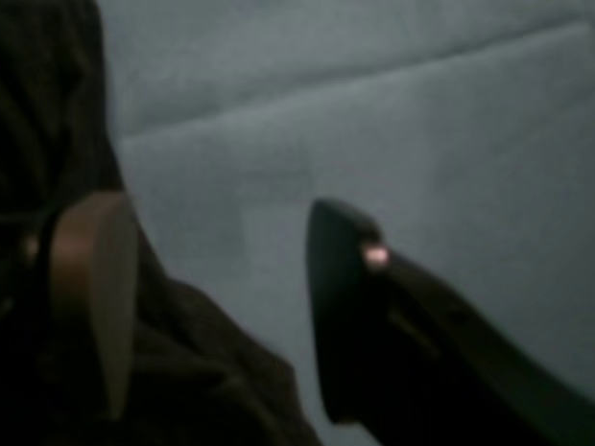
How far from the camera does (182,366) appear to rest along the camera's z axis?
0.541ft

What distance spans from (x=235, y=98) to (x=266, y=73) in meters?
0.017

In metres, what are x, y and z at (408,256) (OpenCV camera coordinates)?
(0.044, 0.014, 0.225)

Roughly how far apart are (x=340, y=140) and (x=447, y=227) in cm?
5.8

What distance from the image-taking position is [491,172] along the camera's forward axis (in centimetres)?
24.3

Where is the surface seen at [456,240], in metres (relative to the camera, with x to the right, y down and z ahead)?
(0.064, 0.008, 0.232)

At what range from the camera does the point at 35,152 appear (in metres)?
0.176

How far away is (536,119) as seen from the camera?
25.4 cm

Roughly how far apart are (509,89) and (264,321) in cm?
15.0

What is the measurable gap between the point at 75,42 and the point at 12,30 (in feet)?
0.071

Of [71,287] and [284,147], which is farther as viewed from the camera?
[284,147]

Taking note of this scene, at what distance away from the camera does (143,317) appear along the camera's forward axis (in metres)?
0.188

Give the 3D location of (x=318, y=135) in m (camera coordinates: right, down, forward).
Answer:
(0.007, -0.036, 0.225)

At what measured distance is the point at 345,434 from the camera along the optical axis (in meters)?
0.205

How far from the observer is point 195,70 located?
216 millimetres

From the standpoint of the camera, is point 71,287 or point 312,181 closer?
point 71,287

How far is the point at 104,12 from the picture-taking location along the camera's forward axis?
8.29 inches

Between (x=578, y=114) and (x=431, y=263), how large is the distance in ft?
0.329

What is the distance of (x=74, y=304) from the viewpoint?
0.078m

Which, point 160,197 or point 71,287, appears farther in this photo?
point 160,197

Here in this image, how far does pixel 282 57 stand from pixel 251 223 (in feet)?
0.237
